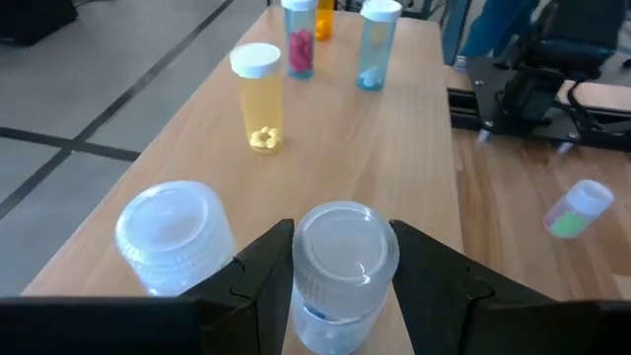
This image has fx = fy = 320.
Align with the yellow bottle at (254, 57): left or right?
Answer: left
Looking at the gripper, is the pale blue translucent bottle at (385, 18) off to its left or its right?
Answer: right
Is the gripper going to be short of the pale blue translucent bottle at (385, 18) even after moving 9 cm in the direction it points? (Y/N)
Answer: Y
